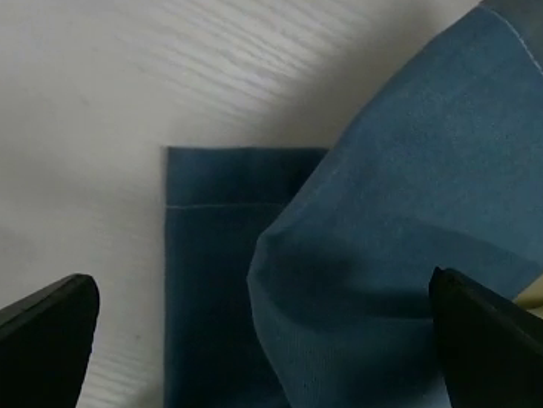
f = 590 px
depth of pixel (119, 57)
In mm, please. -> 202 mm
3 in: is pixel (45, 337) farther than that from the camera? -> yep
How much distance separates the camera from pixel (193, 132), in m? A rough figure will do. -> 0.21 m
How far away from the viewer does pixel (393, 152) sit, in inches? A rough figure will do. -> 6 in
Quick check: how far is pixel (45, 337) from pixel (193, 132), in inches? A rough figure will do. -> 4 in
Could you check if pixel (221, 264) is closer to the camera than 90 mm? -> nope
